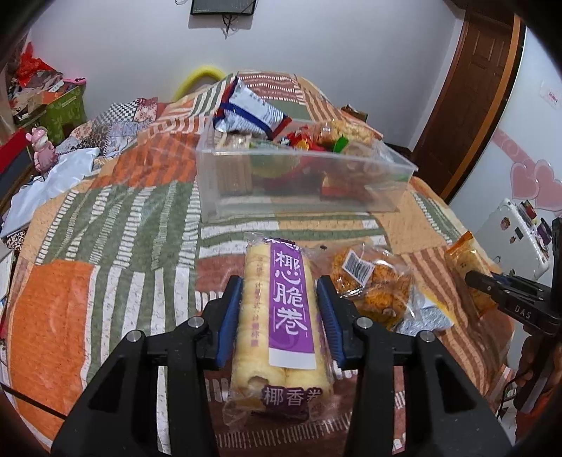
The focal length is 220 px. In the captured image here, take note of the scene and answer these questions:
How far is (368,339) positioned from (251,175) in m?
0.162

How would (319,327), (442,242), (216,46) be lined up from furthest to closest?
(216,46) > (442,242) > (319,327)

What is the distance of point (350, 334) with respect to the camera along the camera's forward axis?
0.071m

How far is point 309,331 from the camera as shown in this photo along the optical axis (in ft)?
0.283

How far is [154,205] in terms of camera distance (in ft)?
0.689

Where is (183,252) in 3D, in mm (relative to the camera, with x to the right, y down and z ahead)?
(-88, 23, 180)

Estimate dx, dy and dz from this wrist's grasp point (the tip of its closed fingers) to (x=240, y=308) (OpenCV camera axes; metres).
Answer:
(-0.019, 0.003, -0.037)

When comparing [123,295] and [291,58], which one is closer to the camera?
[123,295]

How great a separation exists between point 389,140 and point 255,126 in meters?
2.199

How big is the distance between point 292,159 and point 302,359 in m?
0.159

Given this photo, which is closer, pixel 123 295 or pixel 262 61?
pixel 123 295

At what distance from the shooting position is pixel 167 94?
1163 millimetres

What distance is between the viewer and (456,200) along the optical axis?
1054 mm

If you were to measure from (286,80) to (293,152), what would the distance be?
544 millimetres

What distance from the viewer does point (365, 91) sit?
148.3 centimetres

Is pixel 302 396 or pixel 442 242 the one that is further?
pixel 442 242

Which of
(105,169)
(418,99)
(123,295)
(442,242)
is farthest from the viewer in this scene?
(418,99)

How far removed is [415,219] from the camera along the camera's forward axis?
0.274m

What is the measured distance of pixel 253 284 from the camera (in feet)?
0.337

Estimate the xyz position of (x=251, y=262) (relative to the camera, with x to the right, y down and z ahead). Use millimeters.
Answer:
(-17, 19, 116)

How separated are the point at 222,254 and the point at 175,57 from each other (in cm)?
154.1

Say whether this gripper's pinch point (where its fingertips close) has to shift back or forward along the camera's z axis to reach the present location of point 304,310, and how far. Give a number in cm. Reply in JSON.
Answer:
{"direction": "back", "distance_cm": 3.6}

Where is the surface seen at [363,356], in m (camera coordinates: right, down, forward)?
(0.028, 0.045, 0.061)

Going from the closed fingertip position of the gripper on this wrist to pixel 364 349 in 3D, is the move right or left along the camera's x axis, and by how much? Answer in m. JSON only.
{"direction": "right", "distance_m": 0.029}

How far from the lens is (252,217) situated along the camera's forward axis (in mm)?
216

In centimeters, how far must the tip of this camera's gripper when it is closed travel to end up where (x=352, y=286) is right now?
5.1

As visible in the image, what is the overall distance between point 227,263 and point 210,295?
0.104 ft
